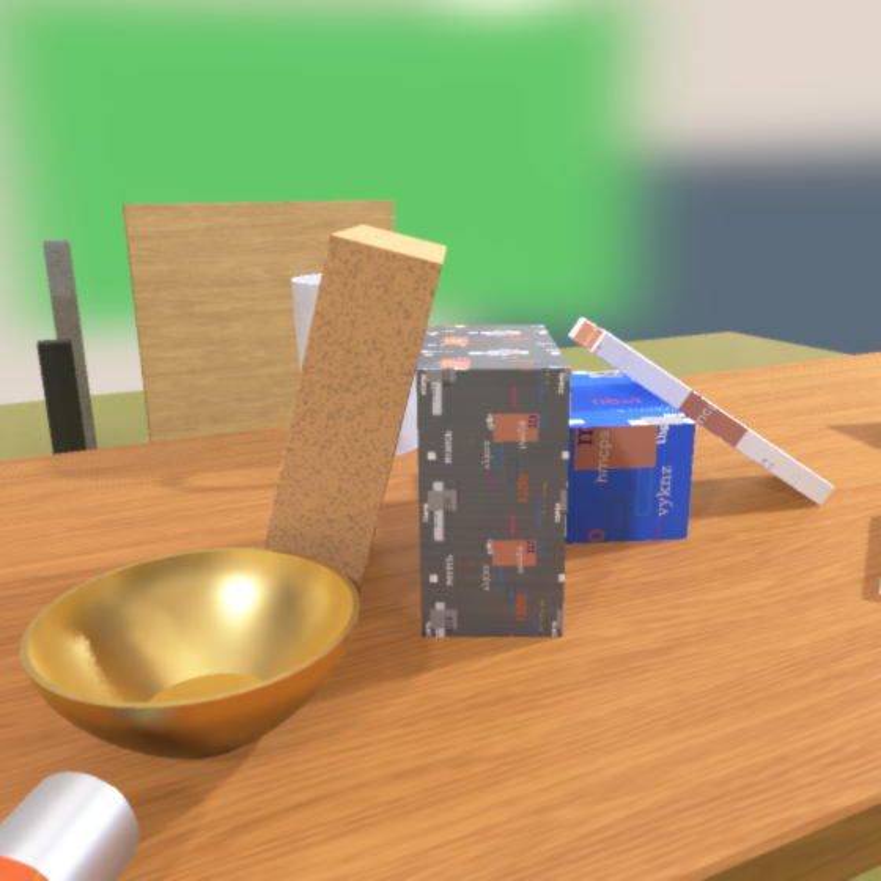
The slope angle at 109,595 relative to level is 69°.
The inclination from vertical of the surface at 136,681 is 48°.
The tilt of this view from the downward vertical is 74°.
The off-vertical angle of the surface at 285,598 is 34°.
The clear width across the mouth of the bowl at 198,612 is 4 in.
